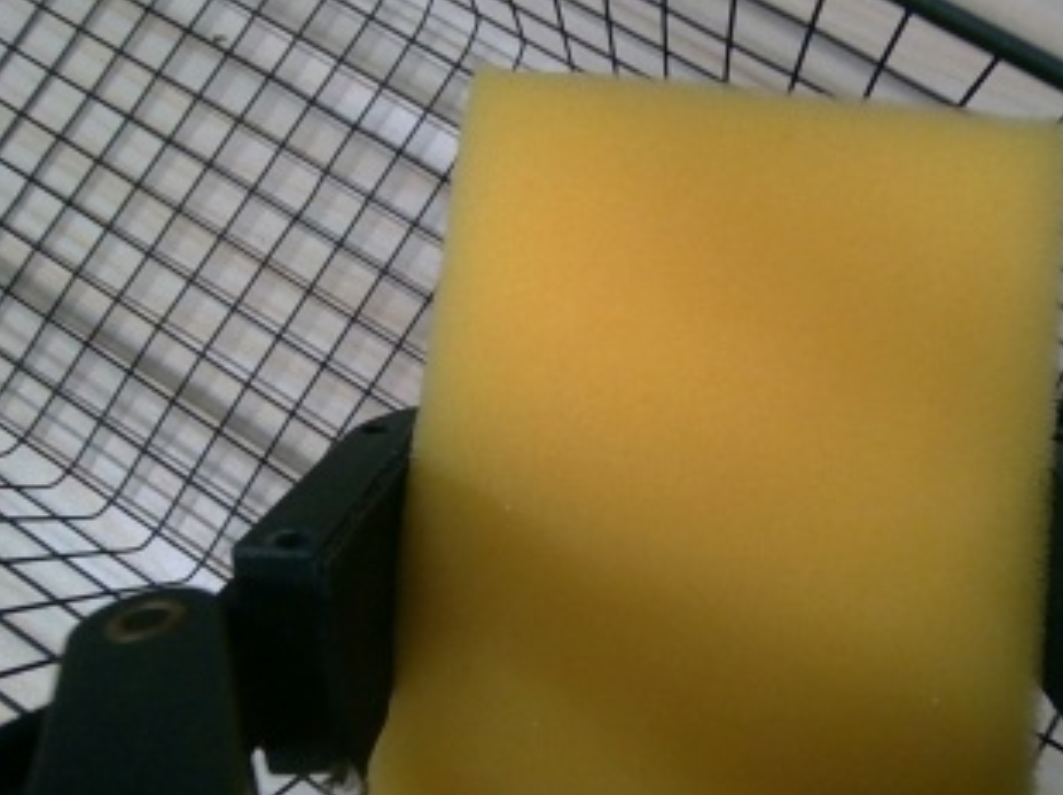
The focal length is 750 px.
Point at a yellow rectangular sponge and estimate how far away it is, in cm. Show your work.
Pixel: (724, 545)
Edge pixels: (418, 437), (1043, 482)
Size in the image = √((1043 - 418)² + (482 - 437)²) = 627 px
True size ≈ 6.0 cm
Depth = focal length × true size / size in the image = 750 × 6.0 / 627 = 7.2 cm
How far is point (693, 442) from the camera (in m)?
0.070
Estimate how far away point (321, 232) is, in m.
0.178
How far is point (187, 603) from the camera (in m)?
0.063
